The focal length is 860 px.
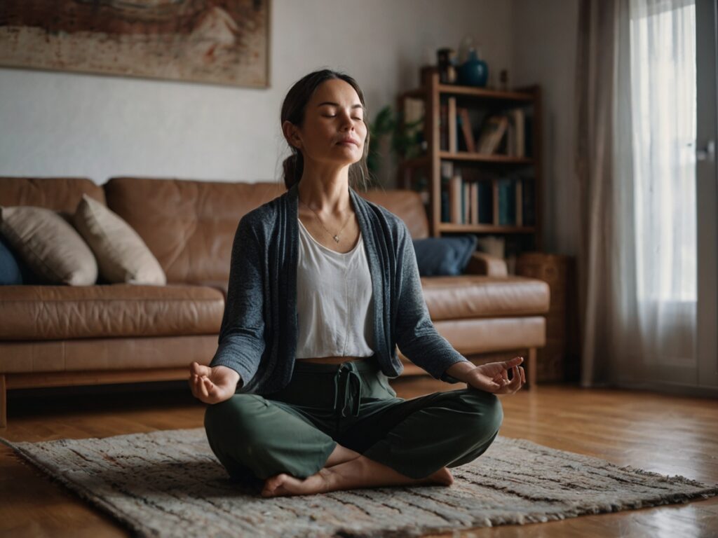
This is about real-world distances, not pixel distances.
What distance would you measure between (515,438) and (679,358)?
1.55 meters

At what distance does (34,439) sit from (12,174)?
1728 mm

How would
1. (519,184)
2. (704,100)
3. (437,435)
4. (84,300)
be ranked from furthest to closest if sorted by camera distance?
1. (519,184)
2. (704,100)
3. (84,300)
4. (437,435)

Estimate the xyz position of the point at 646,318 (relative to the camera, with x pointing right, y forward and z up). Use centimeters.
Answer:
(129, 387, -22)

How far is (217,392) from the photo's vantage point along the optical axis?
1.59 metres

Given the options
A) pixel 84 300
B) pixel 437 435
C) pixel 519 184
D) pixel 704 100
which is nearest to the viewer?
pixel 437 435

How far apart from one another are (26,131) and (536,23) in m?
2.78

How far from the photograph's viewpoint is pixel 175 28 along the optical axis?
4176 millimetres

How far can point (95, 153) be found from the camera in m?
4.05

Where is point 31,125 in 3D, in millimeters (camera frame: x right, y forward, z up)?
(-1488, 3914, 654)

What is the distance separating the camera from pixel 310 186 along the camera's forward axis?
78.0 inches

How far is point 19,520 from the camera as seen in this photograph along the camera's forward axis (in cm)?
161

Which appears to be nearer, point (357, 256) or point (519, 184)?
point (357, 256)

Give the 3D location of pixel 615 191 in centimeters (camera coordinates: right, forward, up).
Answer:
(118, 396, 36)

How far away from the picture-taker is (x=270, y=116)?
442cm

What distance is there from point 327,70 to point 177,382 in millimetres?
2417

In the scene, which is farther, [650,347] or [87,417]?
[650,347]

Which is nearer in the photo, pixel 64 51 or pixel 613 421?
pixel 613 421

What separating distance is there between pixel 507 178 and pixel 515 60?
70 centimetres

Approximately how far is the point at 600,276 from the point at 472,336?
32.1 inches

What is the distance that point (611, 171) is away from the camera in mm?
3988

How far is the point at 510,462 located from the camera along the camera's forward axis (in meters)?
2.11

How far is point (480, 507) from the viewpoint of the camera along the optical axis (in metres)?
1.64
